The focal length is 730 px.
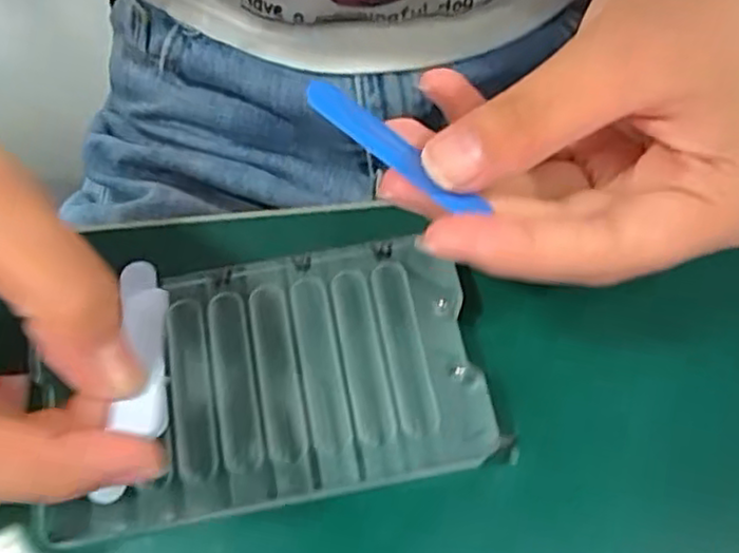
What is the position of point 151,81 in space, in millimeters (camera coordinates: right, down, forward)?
(-118, -105, 393)

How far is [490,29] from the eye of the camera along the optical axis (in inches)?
13.26

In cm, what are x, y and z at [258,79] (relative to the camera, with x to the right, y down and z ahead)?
(-5.3, -9.4, 34.8)

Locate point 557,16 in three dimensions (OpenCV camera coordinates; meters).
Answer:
(0.090, -0.125, 0.348)

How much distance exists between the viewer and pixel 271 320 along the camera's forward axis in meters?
0.206

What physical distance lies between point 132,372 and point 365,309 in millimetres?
71

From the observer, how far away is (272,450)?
19.2cm

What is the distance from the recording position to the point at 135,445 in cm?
14.4

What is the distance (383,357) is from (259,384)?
35mm

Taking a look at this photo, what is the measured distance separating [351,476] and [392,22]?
210mm

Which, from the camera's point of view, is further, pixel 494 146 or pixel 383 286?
pixel 383 286

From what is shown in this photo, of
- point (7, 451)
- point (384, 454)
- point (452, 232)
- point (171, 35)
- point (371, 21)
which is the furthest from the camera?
point (171, 35)

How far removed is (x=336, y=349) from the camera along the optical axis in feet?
0.665

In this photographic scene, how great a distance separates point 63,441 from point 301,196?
0.787 ft

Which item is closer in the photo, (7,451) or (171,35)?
(7,451)

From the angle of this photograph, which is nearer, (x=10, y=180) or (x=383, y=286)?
(x=10, y=180)

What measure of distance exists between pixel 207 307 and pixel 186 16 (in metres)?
0.200

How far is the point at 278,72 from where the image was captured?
0.347 m

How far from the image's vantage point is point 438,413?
0.195 meters

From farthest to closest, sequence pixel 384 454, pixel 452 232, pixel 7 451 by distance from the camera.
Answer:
1. pixel 384 454
2. pixel 452 232
3. pixel 7 451

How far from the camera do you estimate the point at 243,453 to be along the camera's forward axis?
0.191 m

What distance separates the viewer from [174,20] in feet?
1.182

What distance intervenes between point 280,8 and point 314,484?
219mm
